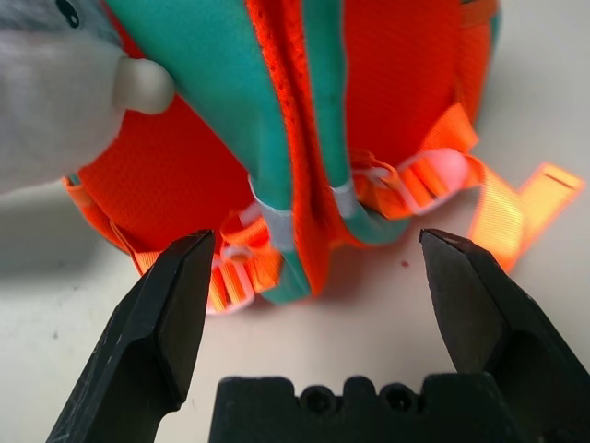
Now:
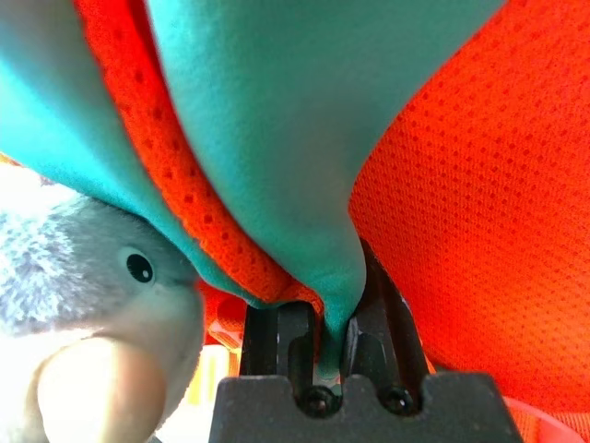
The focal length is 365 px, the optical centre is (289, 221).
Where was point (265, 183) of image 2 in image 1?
out of view
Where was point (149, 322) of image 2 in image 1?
out of view
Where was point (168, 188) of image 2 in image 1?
out of view
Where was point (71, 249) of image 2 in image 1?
out of view
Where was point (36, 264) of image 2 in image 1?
out of view
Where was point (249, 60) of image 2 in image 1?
out of view
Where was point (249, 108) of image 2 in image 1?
out of view
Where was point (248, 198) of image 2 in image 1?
out of view
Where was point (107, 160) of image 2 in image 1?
out of view
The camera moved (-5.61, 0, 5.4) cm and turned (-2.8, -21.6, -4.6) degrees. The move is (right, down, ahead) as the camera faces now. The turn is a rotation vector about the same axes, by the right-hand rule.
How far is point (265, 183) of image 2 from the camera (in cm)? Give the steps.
Match in image 1: out of view, so can't triangulate
Depth by eye ≈ 6.7 cm
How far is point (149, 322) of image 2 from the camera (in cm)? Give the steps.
Match in image 1: out of view, so can't triangulate
Depth by eye ≈ 7.4 cm
